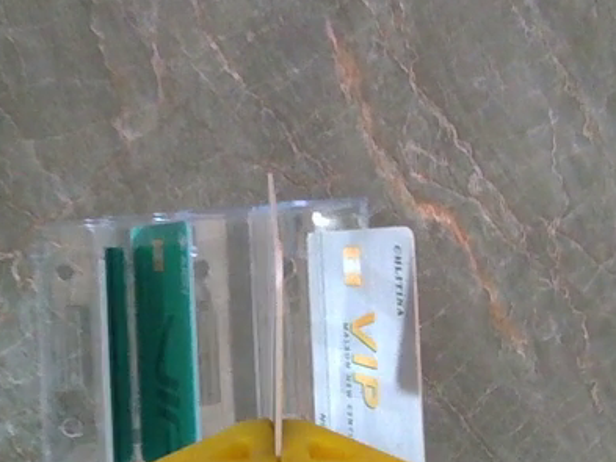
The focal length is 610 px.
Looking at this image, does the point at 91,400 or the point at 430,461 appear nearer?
the point at 91,400

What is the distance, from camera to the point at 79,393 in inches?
9.52

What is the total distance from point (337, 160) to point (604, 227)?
14.6cm

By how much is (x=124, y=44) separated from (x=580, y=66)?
0.224 metres

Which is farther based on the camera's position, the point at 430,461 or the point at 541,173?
the point at 541,173

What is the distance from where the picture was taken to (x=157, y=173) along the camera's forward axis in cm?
25.4

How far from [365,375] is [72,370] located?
0.428ft

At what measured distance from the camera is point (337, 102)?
277 mm

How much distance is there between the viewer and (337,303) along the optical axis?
7.27 inches

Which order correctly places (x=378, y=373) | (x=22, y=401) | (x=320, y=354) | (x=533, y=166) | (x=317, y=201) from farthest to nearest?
1. (x=533, y=166)
2. (x=317, y=201)
3. (x=22, y=401)
4. (x=320, y=354)
5. (x=378, y=373)

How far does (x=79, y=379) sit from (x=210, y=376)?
3.31 inches

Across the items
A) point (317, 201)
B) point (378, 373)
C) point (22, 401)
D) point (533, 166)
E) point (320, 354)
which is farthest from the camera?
point (533, 166)

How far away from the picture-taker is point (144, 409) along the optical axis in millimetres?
221

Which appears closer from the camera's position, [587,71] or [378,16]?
[378,16]

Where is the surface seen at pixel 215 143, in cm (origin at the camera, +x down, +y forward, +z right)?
(-3.8, 26.1, -4.0)

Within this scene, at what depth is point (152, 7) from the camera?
10.03 inches

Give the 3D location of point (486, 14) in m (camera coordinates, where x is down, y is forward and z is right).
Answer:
(-0.106, 0.299, 0.087)

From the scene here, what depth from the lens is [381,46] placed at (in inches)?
11.16

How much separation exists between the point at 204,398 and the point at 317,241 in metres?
0.059

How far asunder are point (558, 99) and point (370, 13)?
0.349 ft

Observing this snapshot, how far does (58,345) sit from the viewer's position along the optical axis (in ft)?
0.788

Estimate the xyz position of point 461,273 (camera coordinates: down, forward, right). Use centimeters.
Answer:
(2.0, 29.2, 7.2)

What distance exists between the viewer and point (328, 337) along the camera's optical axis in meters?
0.191
